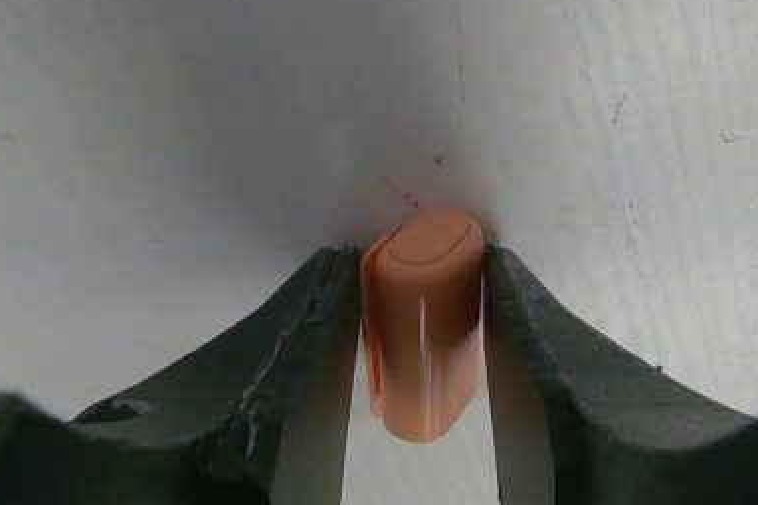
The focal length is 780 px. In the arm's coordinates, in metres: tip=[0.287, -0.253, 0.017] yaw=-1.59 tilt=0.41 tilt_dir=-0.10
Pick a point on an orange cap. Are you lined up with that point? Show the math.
Orange cap: pixel (420, 274)
Where the gripper would land: (419, 262)
Offset right in the image ≈ 0.000 m
Offset up in the image ≈ 0.008 m
Image right, in the arm's axes = (cos(yaw), sin(yaw)) = (cos(-1.59), sin(-1.59)) = (-0.019, -1.000)
Image up, in the arm's axes = (-sin(yaw), cos(yaw)) = (1.000, -0.019)
Move = offset right × image right + offset up × image up = 0.000 × (-0.019, -1.000) + 0.008 × (1.000, -0.019) = (0.008, 0.000) m
Goal = tip + move = (0.287, -0.253) + (0.008, 0.000) = (0.295, -0.253) m
Length of the move = √(0.008² + 0.000²) = 0.008 m
Lined up (within 0.02 m)? 0.008 < 0.02, so yes
